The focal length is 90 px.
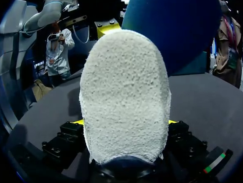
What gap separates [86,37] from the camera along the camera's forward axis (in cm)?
213.0

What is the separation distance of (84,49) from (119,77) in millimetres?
2741

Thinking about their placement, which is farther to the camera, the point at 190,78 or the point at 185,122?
the point at 190,78

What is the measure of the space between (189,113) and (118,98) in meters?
0.182

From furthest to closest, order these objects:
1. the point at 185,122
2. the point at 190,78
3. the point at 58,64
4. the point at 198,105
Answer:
1. the point at 58,64
2. the point at 190,78
3. the point at 198,105
4. the point at 185,122

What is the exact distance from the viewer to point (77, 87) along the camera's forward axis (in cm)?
34.7

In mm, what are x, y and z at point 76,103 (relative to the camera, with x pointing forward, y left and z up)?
(230, 129, -36)

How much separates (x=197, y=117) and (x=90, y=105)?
0.198 m

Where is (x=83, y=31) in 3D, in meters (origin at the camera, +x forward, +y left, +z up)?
(2.029, 1.193, 1.784)

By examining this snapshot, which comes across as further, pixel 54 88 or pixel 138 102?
pixel 54 88

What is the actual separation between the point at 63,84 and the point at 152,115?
493 mm

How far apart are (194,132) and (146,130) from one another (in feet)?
0.434

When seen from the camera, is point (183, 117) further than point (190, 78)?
No

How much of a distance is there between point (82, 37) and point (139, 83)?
9.416 ft

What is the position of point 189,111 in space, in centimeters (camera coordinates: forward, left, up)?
(15.0, -15.2, -4.9)

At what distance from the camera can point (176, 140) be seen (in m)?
0.055

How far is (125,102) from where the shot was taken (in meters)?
0.050

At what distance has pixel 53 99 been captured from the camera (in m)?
0.258

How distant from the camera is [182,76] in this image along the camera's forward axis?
362 mm

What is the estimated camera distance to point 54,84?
43.07 inches

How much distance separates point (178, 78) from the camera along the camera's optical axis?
13.49 inches

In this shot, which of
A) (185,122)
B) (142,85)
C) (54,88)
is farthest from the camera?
(54,88)

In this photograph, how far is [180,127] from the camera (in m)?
0.065
